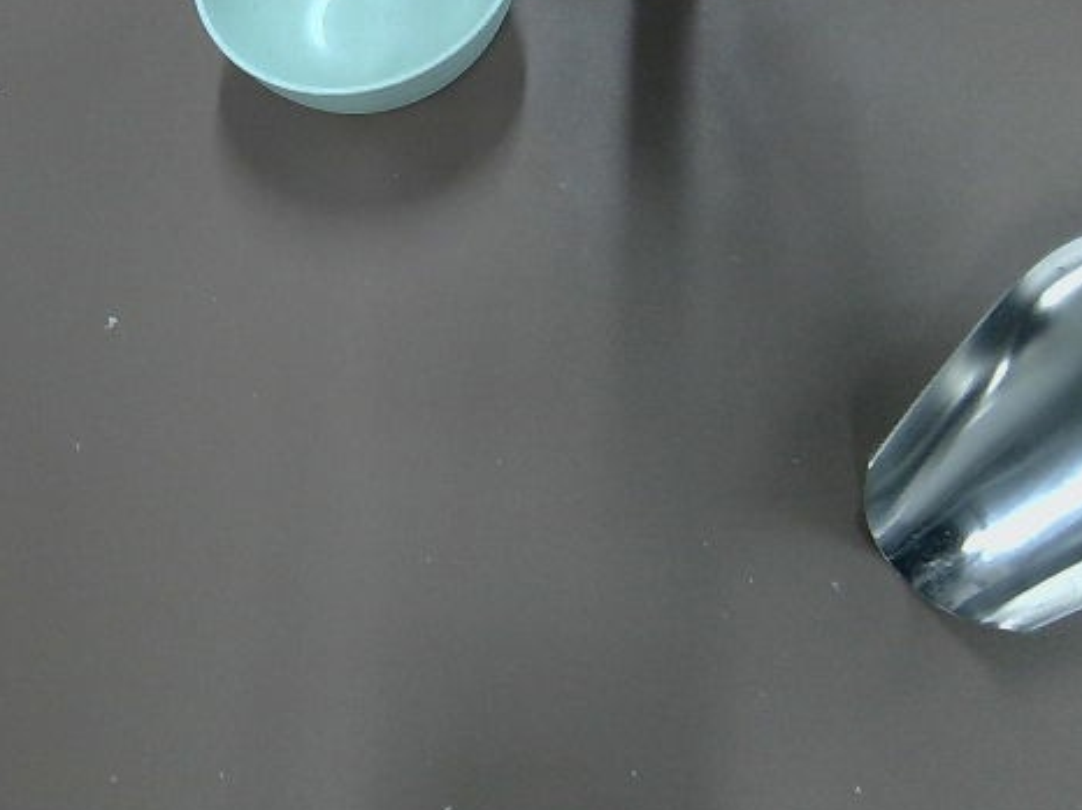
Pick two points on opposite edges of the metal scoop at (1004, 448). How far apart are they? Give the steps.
Physical size ≈ 10.5 cm
Edge pixels: (1004, 295), (1004, 627)
Size in the image = 627 - 295 = 332 px
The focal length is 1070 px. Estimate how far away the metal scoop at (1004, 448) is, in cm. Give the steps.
Depth = focal length * physical size / size in the image = 1070 * 10.5 / 332 = 33.8 cm
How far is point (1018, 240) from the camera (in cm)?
38.7
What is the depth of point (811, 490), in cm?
37.4
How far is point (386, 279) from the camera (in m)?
0.43
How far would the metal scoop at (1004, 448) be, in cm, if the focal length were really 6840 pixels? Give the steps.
Depth = focal length * physical size / size in the image = 6840 * 10.5 / 332 = 216.3 cm
